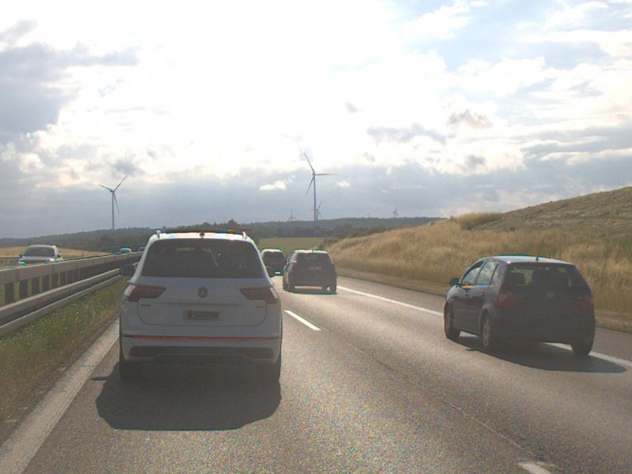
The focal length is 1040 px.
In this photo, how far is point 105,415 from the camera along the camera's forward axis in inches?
363

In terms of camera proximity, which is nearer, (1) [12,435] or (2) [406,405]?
(1) [12,435]

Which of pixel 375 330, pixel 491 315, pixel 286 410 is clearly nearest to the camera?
pixel 286 410

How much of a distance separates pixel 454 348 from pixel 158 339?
706cm

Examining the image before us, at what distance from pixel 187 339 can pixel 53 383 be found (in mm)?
1796

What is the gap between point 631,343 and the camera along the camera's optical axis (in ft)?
62.0

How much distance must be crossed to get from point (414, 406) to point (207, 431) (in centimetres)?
241

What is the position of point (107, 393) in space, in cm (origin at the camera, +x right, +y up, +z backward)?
(-215, -154, -1059)

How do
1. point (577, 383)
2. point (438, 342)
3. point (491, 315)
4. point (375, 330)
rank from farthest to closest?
1. point (375, 330)
2. point (438, 342)
3. point (491, 315)
4. point (577, 383)

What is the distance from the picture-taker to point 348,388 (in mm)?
11349

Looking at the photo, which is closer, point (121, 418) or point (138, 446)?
point (138, 446)

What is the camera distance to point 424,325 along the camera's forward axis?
72.0ft

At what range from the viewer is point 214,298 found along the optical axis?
35.9 ft

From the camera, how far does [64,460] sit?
7261 millimetres

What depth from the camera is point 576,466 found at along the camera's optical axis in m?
7.63

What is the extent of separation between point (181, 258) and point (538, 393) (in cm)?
412

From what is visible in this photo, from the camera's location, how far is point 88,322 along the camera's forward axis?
18236 mm

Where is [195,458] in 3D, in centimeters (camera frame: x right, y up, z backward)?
(-87, -154, -750)

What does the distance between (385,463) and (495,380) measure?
16.7 feet

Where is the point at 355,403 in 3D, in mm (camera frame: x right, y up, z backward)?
(382, -1560, -10315)

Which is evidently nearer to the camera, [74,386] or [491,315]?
[74,386]

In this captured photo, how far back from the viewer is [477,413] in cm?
988

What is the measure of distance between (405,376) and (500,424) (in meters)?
3.47
